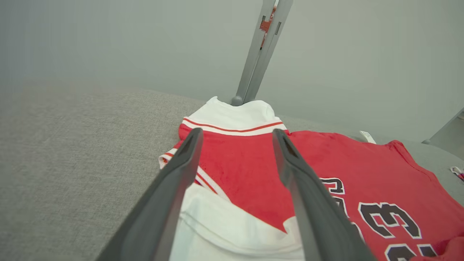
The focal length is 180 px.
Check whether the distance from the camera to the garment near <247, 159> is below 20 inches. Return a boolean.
True
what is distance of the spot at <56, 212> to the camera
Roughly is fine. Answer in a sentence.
The estimated depth of the spot at <56, 212> from the camera is 5 inches.
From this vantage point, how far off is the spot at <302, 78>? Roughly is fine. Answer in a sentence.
The range from the camera to the spot at <302, 78> is 24 inches.
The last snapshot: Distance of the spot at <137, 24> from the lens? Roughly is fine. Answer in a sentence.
The camera sees the spot at <137, 24> at a depth of 19 inches.
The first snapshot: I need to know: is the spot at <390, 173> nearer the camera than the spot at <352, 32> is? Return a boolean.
True
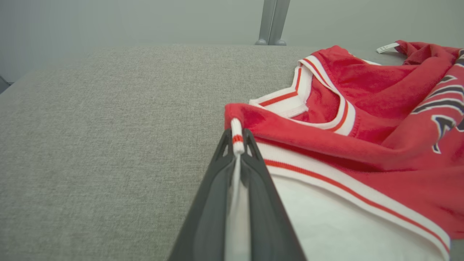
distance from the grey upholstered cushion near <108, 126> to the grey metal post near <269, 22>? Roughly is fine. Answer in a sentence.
The straight-line distance between the grey upholstered cushion near <108, 126> and the grey metal post near <269, 22> is 21 inches.
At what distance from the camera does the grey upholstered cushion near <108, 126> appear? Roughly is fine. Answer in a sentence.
The camera sees the grey upholstered cushion near <108, 126> at a depth of 6 inches.
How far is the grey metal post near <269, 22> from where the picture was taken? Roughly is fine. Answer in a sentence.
The distance from the camera to the grey metal post near <269, 22> is 21 inches.
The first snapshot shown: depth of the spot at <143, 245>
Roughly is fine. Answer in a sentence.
The distance between the lens and the spot at <143, 245> is 2 inches.
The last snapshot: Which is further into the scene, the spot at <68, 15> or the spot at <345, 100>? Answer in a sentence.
Measured from the camera, the farther of the spot at <68, 15> and the spot at <345, 100> is the spot at <68, 15>.
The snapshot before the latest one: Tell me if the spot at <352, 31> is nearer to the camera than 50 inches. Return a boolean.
True
